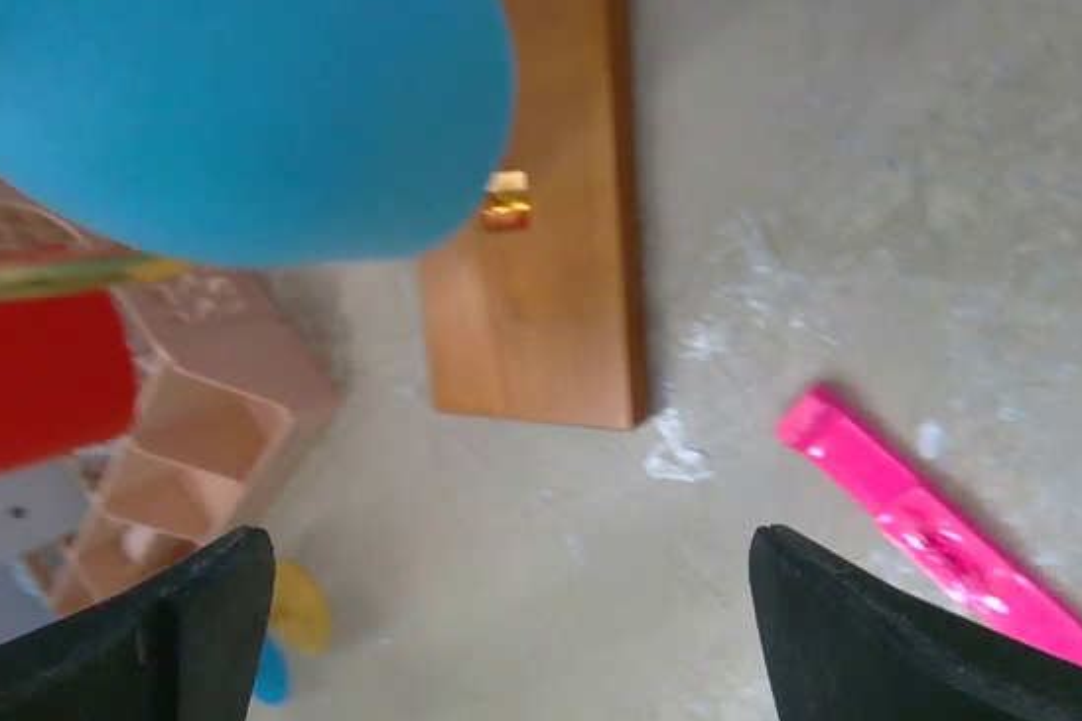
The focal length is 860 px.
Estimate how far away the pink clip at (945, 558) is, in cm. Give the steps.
Actual span ≈ 2.6 cm
Endpoints: (929, 577), (973, 529)
Span in pixels = sqrt((973 - 929)^2 + (577 - 529)^2) = 65 px
Distance from the camera = focal length * actual span / span in pixels = 860 * 2.6 / 65 = 34.4 cm
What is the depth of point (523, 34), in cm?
36.5
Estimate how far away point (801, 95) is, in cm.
32.6
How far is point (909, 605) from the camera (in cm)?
10.4
